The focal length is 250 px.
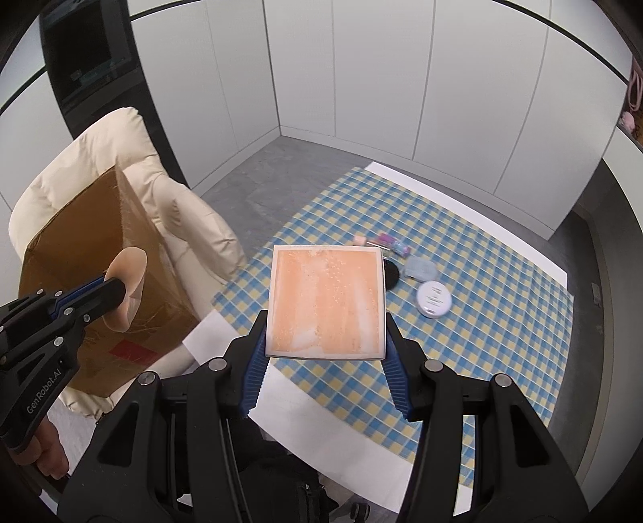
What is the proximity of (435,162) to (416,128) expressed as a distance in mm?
206

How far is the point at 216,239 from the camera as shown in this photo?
1.242 feet

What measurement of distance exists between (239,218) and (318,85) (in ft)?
2.858

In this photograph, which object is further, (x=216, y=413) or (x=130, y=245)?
(x=130, y=245)

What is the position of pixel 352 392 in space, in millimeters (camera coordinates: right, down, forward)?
(43, 176, 298)

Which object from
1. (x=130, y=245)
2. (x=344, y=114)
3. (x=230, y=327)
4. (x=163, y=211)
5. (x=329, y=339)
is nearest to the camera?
(x=329, y=339)

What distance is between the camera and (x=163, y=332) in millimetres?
326

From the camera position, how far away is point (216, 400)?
6.1 cm

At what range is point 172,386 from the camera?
6.9cm

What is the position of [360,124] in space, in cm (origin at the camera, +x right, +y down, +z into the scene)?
(22.7, -76.9, 122.8)

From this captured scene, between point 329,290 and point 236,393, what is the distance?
5.9cm

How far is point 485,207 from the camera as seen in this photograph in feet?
3.712

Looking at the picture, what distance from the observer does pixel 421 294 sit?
0.355m

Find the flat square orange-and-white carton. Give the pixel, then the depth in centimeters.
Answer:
(326, 302), 10.6 centimeters

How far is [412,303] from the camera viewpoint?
0.366 m

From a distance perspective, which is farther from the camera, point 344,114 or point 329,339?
point 344,114

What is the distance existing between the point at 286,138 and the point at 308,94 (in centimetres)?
42.0

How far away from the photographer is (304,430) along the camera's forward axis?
0.272 meters
